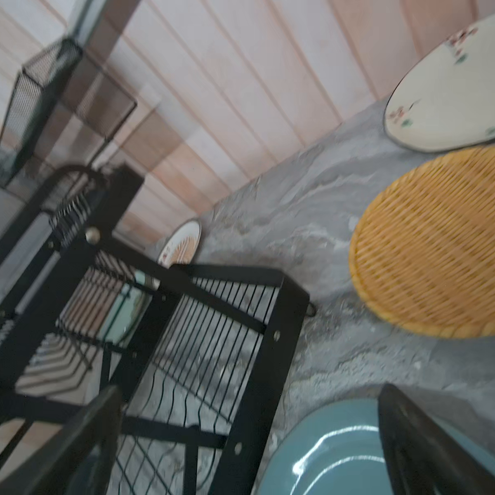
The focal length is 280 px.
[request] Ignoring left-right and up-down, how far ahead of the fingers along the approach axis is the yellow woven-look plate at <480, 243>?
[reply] To be level with the yellow woven-look plate at <480, 243>, the gripper must still advance 0.148 m.
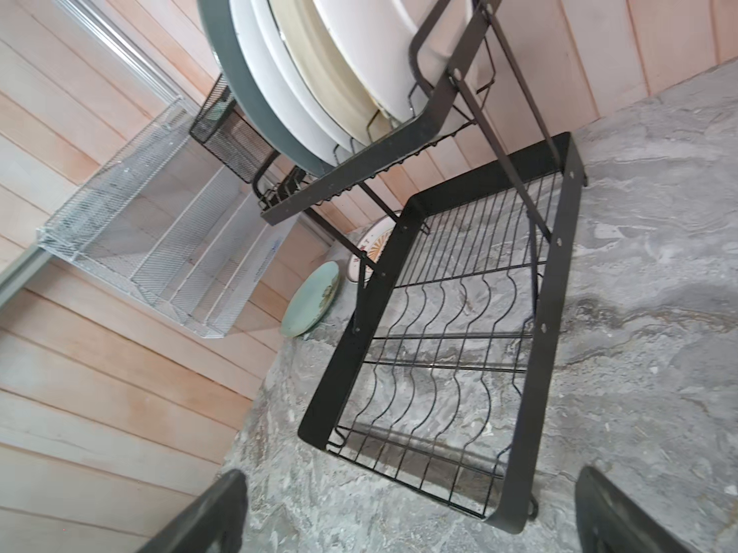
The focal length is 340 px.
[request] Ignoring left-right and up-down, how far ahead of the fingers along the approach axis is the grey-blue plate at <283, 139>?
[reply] To be level with the grey-blue plate at <283, 139>, the gripper must still advance 0.248 m.
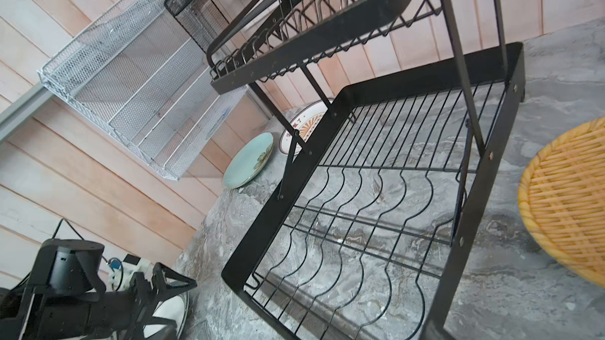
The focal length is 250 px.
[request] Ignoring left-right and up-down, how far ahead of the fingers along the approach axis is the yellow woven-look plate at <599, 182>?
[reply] To be level with the yellow woven-look plate at <599, 182>, the gripper must still advance 0.147 m.
